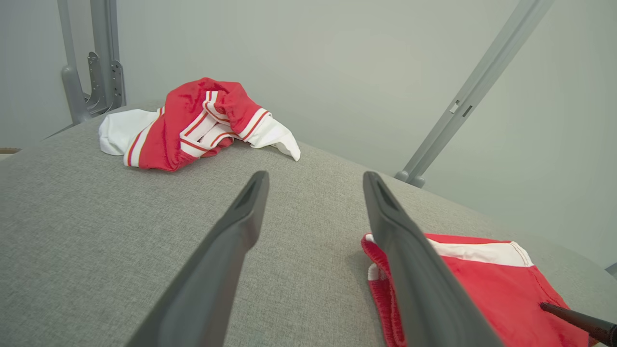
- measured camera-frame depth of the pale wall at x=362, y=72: 0.594m
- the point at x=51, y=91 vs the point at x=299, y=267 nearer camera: The point at x=299, y=267
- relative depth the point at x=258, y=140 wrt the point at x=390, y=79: -0.259m
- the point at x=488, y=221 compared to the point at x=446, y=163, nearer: The point at x=488, y=221
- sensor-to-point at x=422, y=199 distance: 0.402m
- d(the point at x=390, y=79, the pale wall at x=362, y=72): 0.073m
